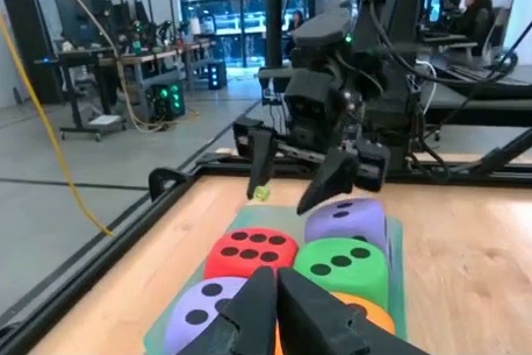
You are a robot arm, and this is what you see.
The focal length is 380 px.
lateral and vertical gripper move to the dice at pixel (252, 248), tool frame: right: 0.2 cm / down: 9.8 cm
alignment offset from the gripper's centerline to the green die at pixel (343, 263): right: 7.8 cm / down: 9.4 cm
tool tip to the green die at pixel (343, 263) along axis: 19.1 cm
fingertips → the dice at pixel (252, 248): 25.0 cm
